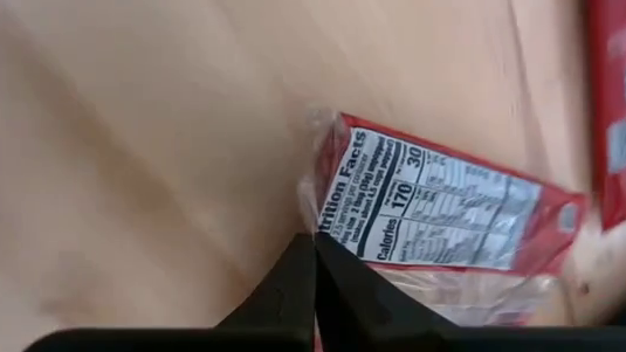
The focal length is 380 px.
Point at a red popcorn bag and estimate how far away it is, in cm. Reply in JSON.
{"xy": [461, 227], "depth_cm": 14.6}
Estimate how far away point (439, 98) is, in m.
0.135
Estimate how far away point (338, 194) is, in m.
0.119
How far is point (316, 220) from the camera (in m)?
0.121
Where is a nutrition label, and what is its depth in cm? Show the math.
Position in the image: (421, 208)
Edge pixels: (410, 263), (446, 154)
Span in the image = sqrt((446 - 410)**2 + (263 - 154)**2) = 115 px
Actual span ~ 4.2 cm
Distance = focal length * actual span / span in the image = 380 * 4.2 / 115 = 13.9 cm
